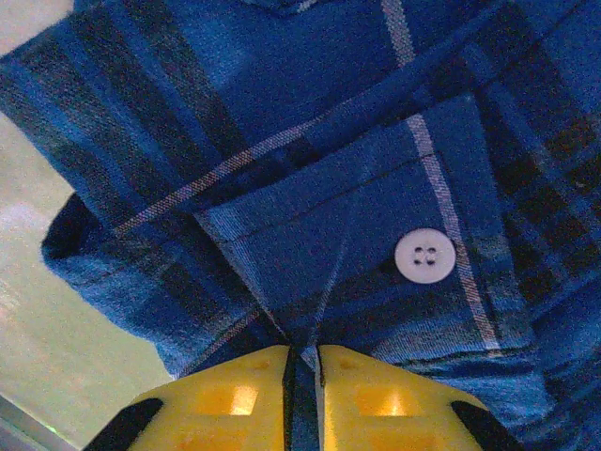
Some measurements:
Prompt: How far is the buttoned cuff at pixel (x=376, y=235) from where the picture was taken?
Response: 7.5 cm

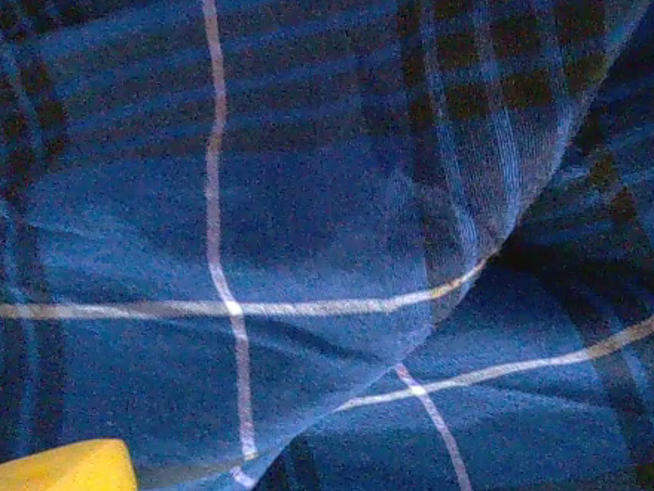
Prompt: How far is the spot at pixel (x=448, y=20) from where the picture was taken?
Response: 12.0 cm

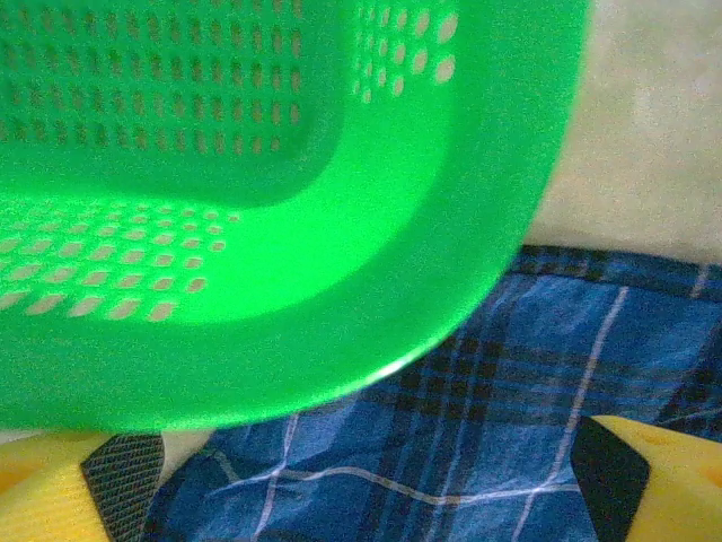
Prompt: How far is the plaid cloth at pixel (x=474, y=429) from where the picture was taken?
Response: 18.5 cm

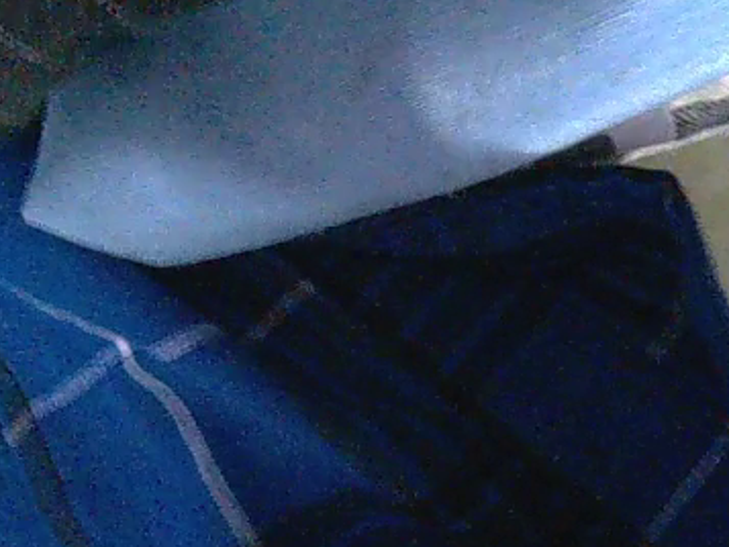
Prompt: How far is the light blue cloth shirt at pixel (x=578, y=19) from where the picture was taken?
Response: 9.3 cm

